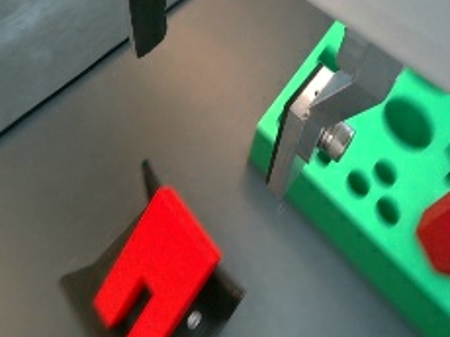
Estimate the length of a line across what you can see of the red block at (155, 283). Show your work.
Physical span ≈ 6.9 cm
Edge pixels: (117, 258), (189, 305)
Span in the image = √((189 − 117)² + (305 − 258)²) = 86 px
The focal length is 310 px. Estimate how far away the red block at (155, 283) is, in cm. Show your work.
Depth = focal length × physical span / span in the image = 310 × 6.9 / 86 = 24.9 cm
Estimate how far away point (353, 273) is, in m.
0.315
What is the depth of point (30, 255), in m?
0.310
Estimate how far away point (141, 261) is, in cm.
25.2
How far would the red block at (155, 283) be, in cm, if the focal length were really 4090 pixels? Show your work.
Depth = focal length × physical span / span in the image = 4090 × 6.9 / 86 = 328.2 cm
